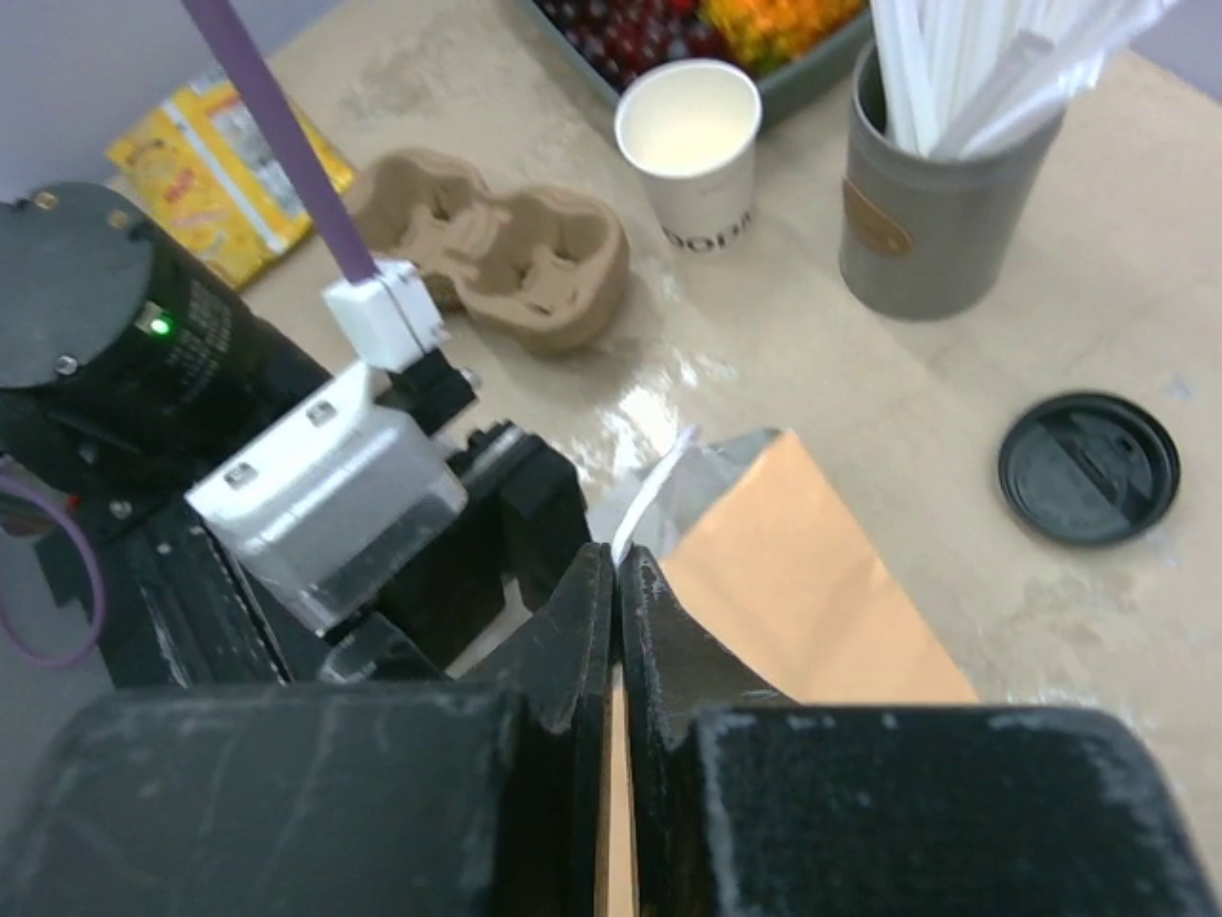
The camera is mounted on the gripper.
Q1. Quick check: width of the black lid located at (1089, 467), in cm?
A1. 8.8cm.

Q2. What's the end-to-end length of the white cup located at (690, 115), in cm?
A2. 11.8cm.

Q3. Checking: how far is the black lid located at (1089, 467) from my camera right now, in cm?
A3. 43.9cm.

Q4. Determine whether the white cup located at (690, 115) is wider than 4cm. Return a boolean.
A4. True

